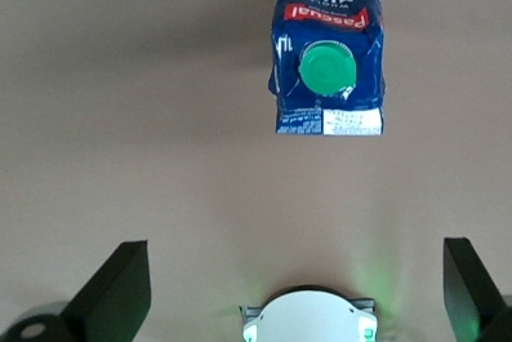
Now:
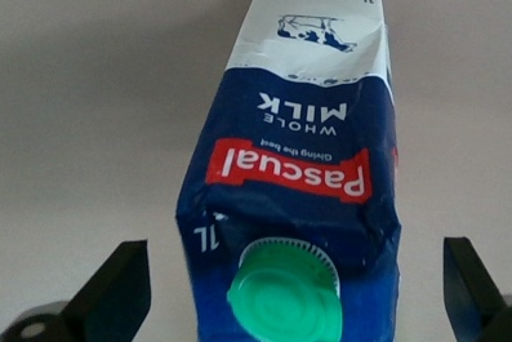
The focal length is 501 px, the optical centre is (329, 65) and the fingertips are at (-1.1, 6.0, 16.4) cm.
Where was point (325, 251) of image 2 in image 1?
[347, 45]
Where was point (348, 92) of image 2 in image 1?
out of view
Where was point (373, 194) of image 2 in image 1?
[369, 23]
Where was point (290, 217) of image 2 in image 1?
[328, 32]
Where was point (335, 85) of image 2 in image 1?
out of view
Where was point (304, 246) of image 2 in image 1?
[336, 43]
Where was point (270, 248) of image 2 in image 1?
[320, 44]
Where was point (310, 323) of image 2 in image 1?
[339, 77]
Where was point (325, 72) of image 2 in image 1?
out of view
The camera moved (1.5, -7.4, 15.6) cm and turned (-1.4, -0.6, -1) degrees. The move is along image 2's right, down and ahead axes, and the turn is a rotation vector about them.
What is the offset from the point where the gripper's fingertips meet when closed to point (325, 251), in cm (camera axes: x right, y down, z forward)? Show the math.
Match in image 1: (347, 45)
Lens distortion: small
Without the rotation = (347, 45) rotated by (1.4, 0.6, 1) degrees = (353, 33)
Shift in y = 33 − 251 = -218 px
Pixels from centre = 33 − 65 = -32 px
Depth = (focal length × move down − pixels from centre × move ahead) / shift = (501 × (-7.4) − (-32) × 15.6) / (-218) = (-3707.4 − (-499.2)) / (-218) = -3208.2 / (-218) = 14.7 cm
Right of the camera = (x − centre x) × depth / focal length = (325 − 329) × 14.7 / 501 = -0.1 cm
Down from the camera = (y − centre y) × depth / focal length = (251 − 65) × 14.7 / 501 = 5.5 cm
From the fingertips = (right, down, depth) − fingertips = (-0.1, 5.5, 14.7) − (-1.1, 6.0, 16.4) = (1.0, -0.5, -1.7) cm
If I closed now, would that point be between the fingertips? yes
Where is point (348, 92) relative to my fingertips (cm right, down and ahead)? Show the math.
Match in image 1: out of view, so can't triangulate
Depth by eye ≈ 20.5 cm
Right of the camera = (x − centre x) × depth / focal length = (348 − 329) × 20.5 / 501 = 0.8 cm
Down from the camera = (y − centre y) × depth / focal length = (92 − 65) × 20.5 / 501 = 1.1 cm
From the fingertips = (right, down, depth) − fingertips = (0.8, 1.1, 20.5) − (-1.1, 6.0, 16.4) = (1.9, -4.9, 4.1) cm
If I closed now, would that point be between the fingertips? no
